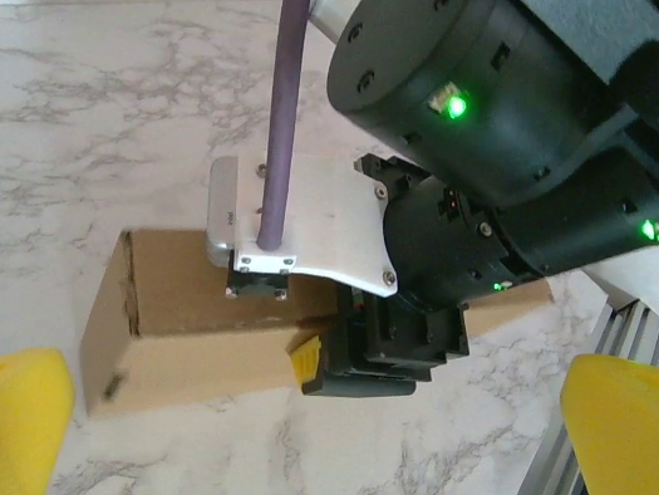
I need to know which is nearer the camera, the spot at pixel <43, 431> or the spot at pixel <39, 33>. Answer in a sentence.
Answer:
The spot at pixel <43, 431> is closer to the camera.
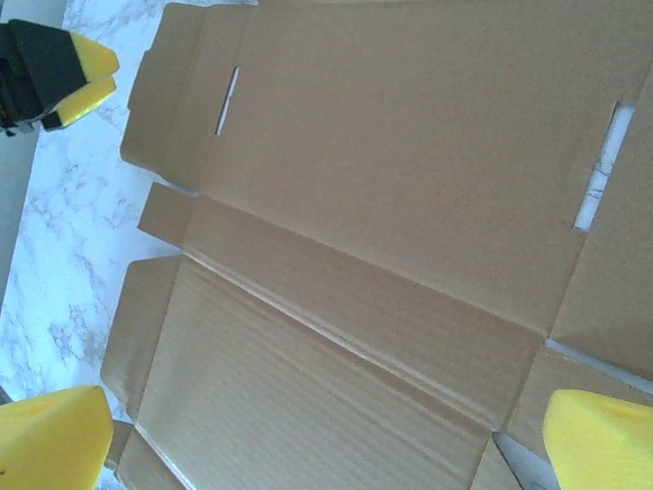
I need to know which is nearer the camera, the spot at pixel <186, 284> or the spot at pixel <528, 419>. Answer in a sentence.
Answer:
The spot at pixel <528, 419> is closer to the camera.
